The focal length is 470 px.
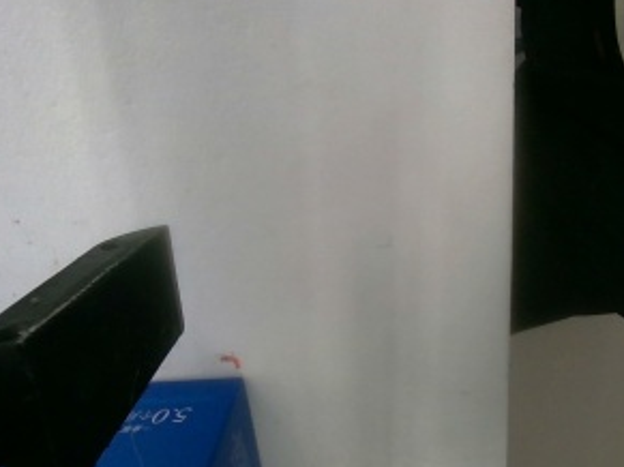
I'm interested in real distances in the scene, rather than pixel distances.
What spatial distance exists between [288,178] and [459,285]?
0.099 metres

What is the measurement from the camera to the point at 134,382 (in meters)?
0.083

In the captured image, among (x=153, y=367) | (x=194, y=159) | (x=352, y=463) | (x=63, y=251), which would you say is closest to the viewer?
(x=153, y=367)

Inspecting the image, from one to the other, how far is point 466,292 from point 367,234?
5.8 centimetres

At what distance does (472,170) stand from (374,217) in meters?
0.050

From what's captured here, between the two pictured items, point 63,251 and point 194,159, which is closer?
point 194,159

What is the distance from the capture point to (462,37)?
189 millimetres

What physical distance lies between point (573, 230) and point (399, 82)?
0.613 feet

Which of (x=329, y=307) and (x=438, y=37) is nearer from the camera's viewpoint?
(x=438, y=37)

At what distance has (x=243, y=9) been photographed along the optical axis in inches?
7.63

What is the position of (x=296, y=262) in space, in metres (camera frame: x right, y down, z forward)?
(-0.007, 0.014, 0.228)

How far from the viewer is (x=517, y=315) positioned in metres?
0.335

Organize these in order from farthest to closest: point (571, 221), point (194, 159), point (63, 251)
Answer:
point (571, 221), point (63, 251), point (194, 159)

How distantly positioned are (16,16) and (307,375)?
20.9cm

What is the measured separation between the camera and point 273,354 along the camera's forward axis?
9.69 inches

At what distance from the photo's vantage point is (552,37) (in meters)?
0.284

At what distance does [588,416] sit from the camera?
3.117ft

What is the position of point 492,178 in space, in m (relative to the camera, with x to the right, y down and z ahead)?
(0.083, -0.025, 0.207)

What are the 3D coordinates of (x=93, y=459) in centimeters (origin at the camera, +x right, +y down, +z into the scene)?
(-3.2, 3.3, 7.3)

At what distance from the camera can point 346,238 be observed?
0.222m

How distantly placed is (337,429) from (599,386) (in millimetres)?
911

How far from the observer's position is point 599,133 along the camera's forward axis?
0.284 metres

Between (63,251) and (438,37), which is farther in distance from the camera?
(63,251)
